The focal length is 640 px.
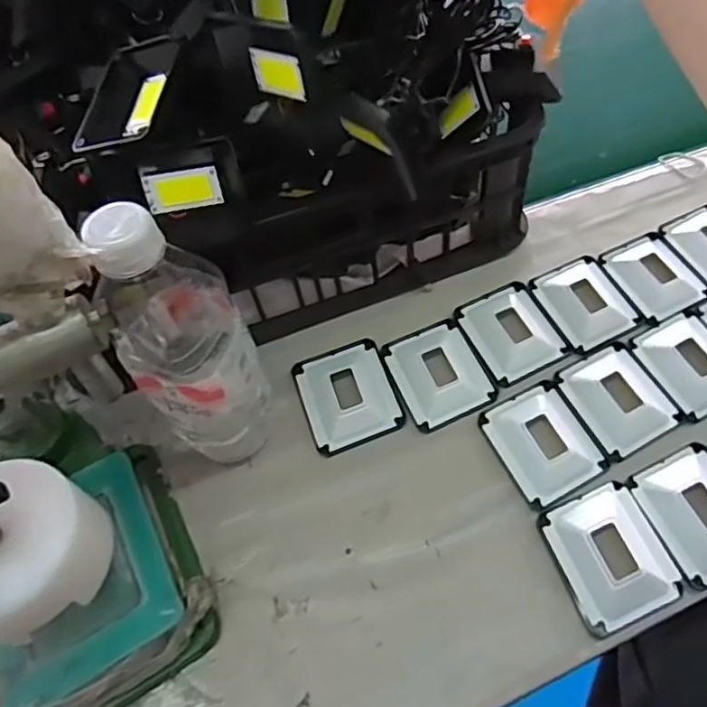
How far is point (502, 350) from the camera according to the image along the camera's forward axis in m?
0.502

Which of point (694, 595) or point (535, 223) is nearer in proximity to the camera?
point (694, 595)

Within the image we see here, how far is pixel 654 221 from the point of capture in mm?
551

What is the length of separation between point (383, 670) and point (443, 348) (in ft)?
0.727

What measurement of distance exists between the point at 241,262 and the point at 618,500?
1.014ft

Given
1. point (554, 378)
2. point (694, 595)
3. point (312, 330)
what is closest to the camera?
point (694, 595)

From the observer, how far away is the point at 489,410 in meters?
0.484

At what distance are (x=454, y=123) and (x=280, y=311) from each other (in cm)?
20.4

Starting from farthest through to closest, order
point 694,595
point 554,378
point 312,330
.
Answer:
point 312,330 > point 554,378 > point 694,595

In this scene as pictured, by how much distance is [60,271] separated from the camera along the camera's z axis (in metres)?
0.268

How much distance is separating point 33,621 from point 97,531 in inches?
1.83

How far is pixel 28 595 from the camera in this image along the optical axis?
0.341 meters

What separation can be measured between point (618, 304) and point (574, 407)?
10.4 cm

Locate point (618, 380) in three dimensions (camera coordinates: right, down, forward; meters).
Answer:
(0.200, 0.019, 0.467)

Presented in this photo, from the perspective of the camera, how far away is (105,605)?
421 millimetres

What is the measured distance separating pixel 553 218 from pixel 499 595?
0.329 metres

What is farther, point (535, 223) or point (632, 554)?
point (535, 223)

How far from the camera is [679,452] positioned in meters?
0.453

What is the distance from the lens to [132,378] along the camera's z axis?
1.328 ft

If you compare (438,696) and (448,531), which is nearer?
(438,696)

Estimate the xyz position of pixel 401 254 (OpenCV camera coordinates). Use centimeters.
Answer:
(4.2, -8.5, 53.3)

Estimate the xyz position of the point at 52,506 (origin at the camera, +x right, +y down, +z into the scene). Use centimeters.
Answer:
(-14.8, 7.3, 35.8)

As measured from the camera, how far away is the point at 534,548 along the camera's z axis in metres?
0.435
